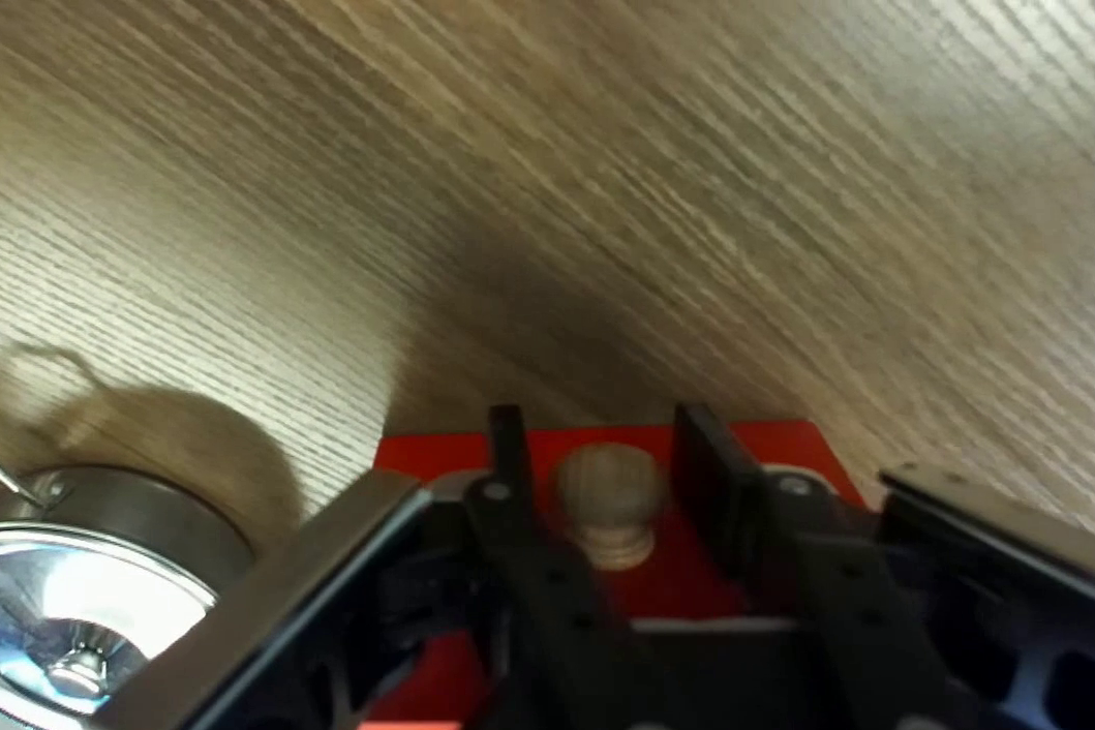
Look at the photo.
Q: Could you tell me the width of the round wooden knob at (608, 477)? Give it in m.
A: 0.023 metres, roughly.
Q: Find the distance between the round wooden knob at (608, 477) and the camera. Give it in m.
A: 0.167 metres, roughly.
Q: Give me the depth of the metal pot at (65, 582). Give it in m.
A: Around 0.205 metres.
